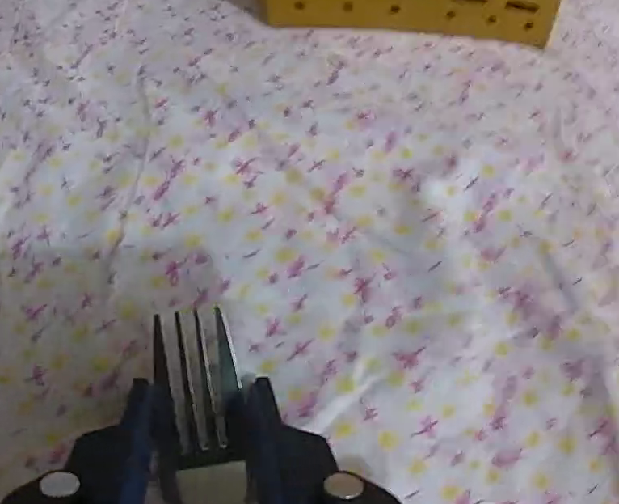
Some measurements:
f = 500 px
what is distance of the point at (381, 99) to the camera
approx. 19 cm
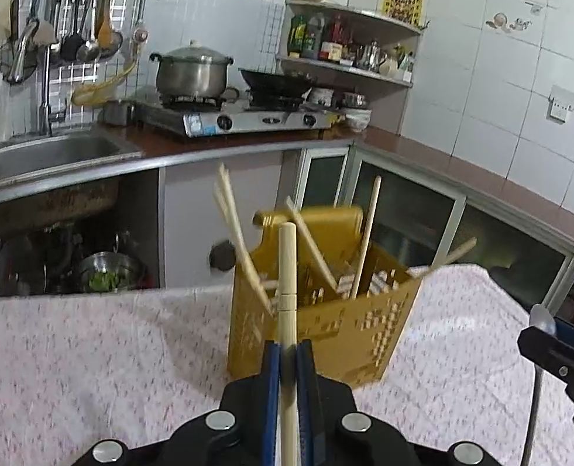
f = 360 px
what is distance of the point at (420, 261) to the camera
approx. 149 cm
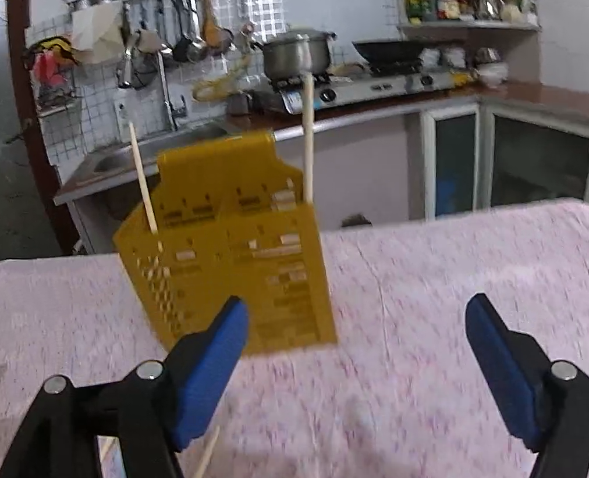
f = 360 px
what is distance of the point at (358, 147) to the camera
approx. 118 cm
